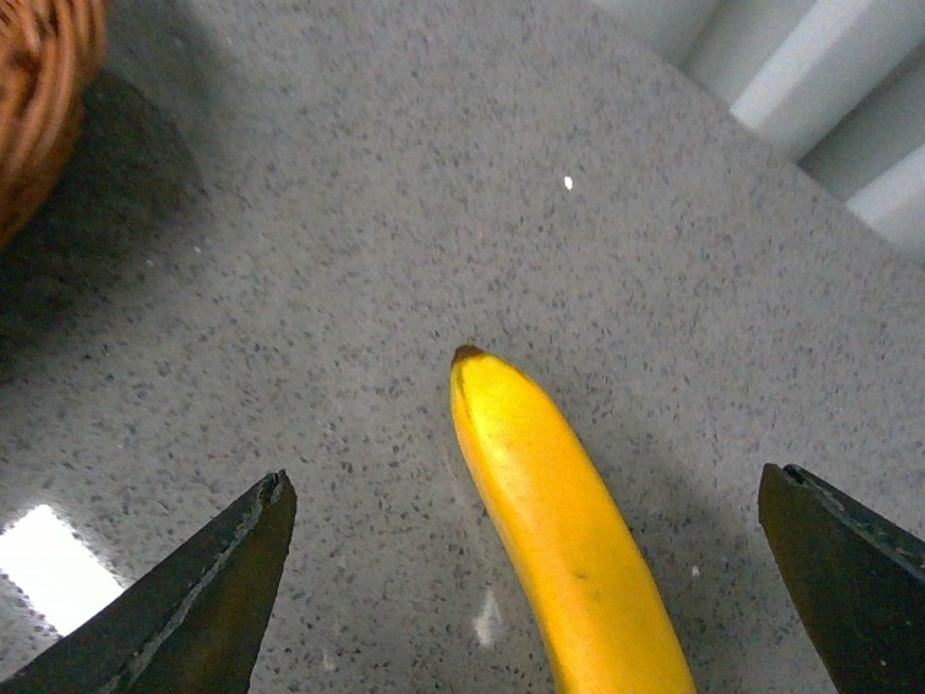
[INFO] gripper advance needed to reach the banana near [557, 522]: 0.036 metres
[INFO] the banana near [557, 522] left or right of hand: right
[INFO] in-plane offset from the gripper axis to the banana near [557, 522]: right 0.017 metres / down 0.047 metres
